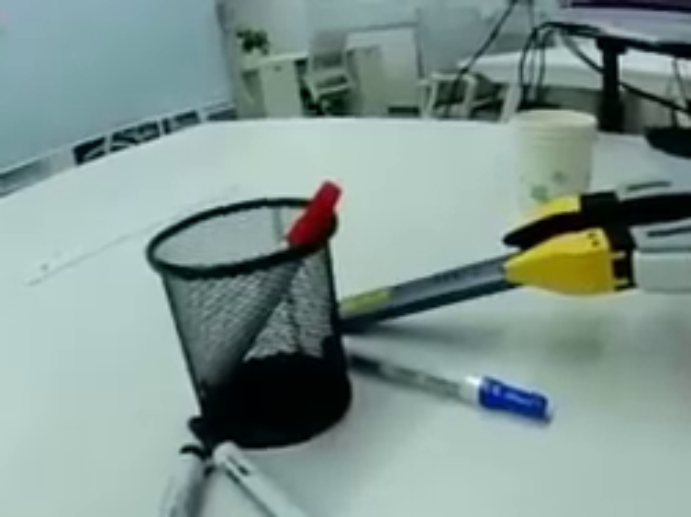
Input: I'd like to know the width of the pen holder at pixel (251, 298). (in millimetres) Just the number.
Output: 73
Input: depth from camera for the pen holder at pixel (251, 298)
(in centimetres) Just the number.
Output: 23.5
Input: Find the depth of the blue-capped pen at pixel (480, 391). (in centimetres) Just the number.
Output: 27.6
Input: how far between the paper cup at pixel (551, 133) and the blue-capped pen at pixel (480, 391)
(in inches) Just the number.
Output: 9.7
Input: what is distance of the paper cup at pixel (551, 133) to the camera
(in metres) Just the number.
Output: 0.407
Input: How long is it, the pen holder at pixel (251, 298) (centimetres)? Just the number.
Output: 12.5
